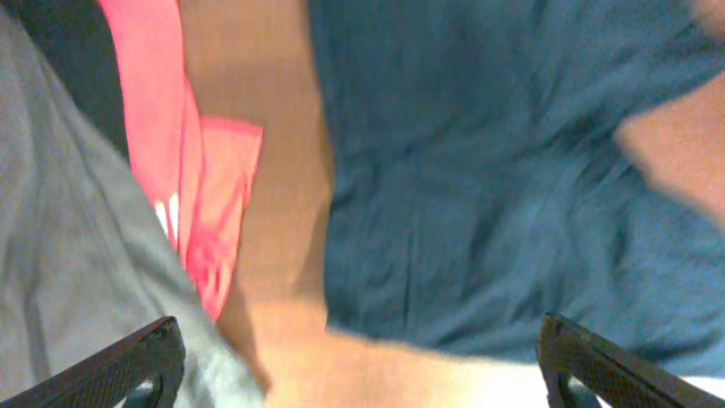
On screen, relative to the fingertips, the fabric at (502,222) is higher.
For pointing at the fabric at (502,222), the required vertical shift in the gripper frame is down.
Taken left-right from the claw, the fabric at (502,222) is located 16 centimeters to the right.
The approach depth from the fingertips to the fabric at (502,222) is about 31 centimeters.
